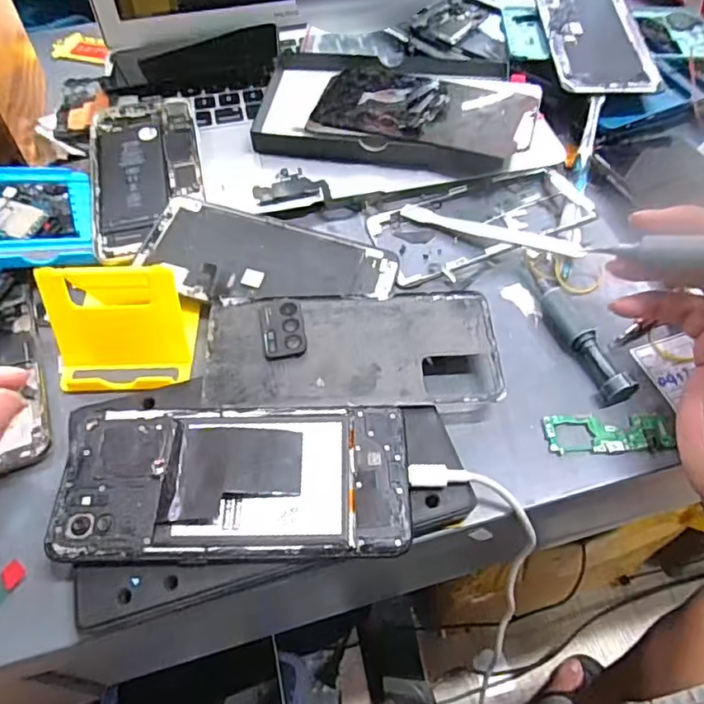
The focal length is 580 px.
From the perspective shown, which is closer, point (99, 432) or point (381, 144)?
point (99, 432)

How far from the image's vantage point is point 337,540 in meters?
0.25

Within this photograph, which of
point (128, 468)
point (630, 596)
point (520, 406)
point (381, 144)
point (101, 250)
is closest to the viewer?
point (128, 468)

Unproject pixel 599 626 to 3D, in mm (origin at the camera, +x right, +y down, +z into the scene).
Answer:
(401, 444, 934)

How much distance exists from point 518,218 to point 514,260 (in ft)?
0.13

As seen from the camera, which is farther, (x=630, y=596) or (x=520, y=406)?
(x=630, y=596)

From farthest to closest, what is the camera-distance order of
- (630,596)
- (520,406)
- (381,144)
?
(630,596) → (381,144) → (520,406)

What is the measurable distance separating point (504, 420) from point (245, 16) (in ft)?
1.38

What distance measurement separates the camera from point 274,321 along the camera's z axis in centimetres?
31.8

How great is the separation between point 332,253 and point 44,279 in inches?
6.41

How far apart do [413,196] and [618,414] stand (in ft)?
0.65

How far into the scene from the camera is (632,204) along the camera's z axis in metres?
0.39

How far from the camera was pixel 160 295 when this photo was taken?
0.30 metres

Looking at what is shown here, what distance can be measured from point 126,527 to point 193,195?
0.22 metres

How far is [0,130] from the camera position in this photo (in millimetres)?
386

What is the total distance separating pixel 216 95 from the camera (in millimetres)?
456

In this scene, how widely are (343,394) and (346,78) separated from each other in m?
0.27

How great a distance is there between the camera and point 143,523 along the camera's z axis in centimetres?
25.4

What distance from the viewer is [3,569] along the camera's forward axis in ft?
0.87

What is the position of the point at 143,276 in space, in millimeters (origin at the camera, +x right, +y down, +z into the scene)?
(-109, -39, 300)

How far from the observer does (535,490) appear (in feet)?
0.93

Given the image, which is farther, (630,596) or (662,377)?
(630,596)

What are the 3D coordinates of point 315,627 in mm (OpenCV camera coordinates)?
(-44, 334, 699)
